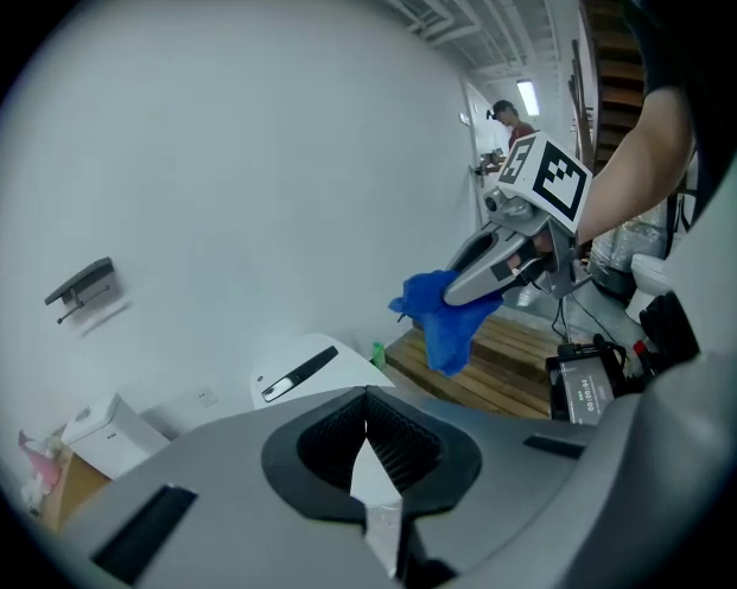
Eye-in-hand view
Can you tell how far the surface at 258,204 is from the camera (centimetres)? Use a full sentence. In camera coordinates, the surface at 258,204 has a depth of 55.3 cm.
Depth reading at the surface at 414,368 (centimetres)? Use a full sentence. The range from the camera to the surface at 414,368 is 103.2 cm.
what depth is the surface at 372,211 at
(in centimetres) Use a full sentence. Along the camera's viewing axis, the surface at 372,211 is 87.0 cm out.
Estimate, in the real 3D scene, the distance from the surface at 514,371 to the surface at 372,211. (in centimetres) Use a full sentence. A string stretched from the surface at 514,371 to the surface at 372,211 would measure 118.4 cm.
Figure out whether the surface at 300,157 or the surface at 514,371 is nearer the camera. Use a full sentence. Of the surface at 300,157 and the surface at 514,371, the one nearer the lens is the surface at 300,157.
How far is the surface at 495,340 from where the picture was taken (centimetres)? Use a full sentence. In camera coordinates, the surface at 495,340 has a depth of 95.8 cm.
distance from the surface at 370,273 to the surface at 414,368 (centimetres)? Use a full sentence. Measured in 3D, the distance from the surface at 370,273 to the surface at 414,368 is 63.1 cm.
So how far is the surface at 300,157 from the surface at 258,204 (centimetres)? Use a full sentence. The Euclidean distance from the surface at 300,157 to the surface at 258,204 measures 26.2 cm.
